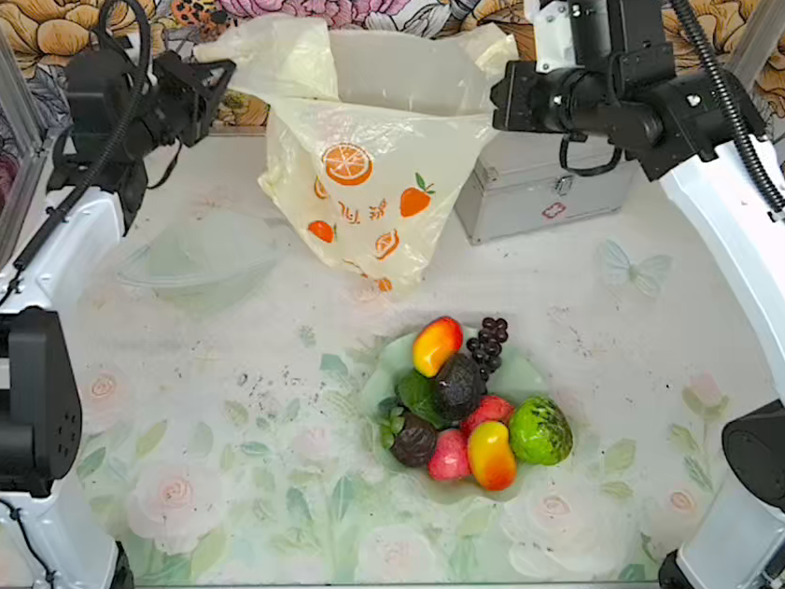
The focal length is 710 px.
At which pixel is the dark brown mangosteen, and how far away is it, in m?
(414, 443), 0.808 m
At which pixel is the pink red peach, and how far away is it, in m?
(449, 460), 0.814 m
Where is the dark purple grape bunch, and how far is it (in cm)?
(485, 348), 90.3 cm
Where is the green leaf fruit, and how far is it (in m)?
(417, 392), 0.864 m
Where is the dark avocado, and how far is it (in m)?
(462, 382), 0.830 m
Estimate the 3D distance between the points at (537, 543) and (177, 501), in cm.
42.2
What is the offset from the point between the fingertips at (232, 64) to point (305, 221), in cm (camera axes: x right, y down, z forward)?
8.6, 19.2, 4.3
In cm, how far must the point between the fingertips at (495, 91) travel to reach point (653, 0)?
24.0
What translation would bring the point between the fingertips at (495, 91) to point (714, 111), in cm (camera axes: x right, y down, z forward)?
9.9, 5.3, -26.2
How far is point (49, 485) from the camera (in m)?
0.512
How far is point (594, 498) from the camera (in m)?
0.845
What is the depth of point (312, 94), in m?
0.849
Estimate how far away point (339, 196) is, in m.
0.828
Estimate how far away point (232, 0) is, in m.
1.089
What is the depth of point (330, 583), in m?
0.786
